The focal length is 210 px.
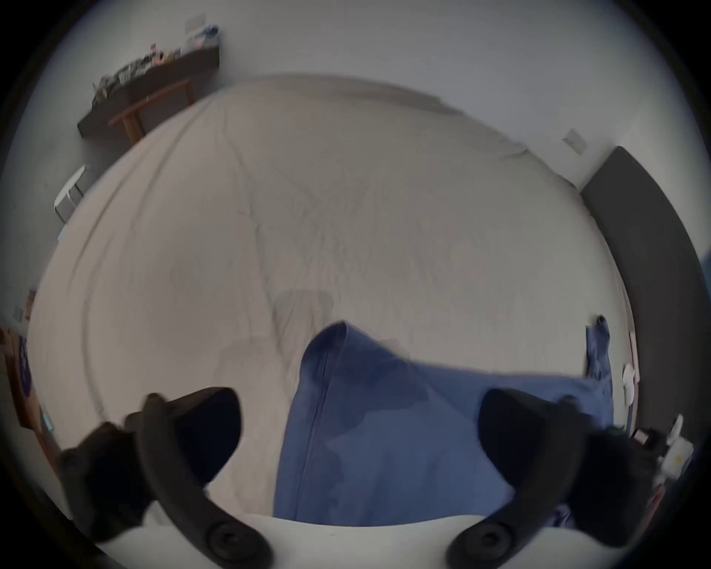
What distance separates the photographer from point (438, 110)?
58.2 cm

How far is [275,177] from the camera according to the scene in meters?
0.259

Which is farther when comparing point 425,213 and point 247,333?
point 425,213

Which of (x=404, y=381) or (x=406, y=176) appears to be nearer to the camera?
(x=404, y=381)

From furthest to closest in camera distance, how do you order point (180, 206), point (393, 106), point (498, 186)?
1. point (393, 106)
2. point (498, 186)
3. point (180, 206)

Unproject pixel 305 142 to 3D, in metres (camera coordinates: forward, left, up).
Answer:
(0.313, 0.090, 0.253)

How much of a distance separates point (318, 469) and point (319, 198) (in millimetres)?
287

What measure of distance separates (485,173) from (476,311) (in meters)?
0.374

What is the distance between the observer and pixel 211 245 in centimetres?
19.7

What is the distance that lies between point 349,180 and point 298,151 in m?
0.115

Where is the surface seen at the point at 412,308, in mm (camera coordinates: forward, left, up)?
(204, -57, -23)

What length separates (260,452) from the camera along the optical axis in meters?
0.125

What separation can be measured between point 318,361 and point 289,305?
0.056 meters

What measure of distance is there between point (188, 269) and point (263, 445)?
189mm

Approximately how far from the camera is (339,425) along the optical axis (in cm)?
14.6

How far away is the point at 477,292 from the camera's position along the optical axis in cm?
22.7

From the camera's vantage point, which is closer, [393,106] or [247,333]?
[247,333]

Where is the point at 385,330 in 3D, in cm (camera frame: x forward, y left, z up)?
(19.0, -2.7, -4.2)

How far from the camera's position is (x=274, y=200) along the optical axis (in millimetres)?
238

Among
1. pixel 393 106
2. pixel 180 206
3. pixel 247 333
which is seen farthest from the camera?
pixel 393 106

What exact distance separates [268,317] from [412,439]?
6.62 inches

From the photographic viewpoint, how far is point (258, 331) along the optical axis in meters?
0.169

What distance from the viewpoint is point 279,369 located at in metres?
0.159
